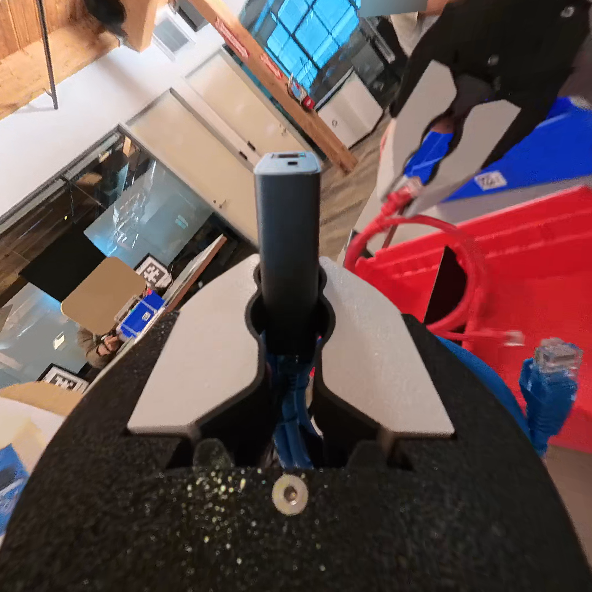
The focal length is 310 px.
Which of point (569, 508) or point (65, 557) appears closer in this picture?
point (65, 557)

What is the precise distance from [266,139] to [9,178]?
335.0 cm

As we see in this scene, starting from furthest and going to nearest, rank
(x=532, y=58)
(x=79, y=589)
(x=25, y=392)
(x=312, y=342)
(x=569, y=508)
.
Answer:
(x=25, y=392), (x=569, y=508), (x=532, y=58), (x=312, y=342), (x=79, y=589)

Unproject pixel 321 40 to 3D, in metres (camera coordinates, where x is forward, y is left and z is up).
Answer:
(4.511, -0.382, 3.925)

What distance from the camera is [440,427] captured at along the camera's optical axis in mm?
66

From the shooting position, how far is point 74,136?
10.833 ft

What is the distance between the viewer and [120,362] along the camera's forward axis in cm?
7.7

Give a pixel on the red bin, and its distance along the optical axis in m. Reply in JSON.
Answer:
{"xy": [554, 312], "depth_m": 0.331}

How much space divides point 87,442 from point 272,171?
0.234 feet

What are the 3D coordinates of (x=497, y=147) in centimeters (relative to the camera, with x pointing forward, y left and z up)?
(20.1, -13.2, 9.8)

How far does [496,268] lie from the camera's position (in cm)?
38.5

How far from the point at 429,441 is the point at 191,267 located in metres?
2.045

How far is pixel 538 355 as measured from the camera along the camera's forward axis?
11.2 centimetres

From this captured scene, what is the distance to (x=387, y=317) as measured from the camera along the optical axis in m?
0.094

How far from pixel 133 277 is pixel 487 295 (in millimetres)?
1560

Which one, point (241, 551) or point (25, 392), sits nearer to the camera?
point (241, 551)

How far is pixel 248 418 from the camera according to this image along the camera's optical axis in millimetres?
73

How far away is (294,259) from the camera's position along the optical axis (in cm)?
8.7
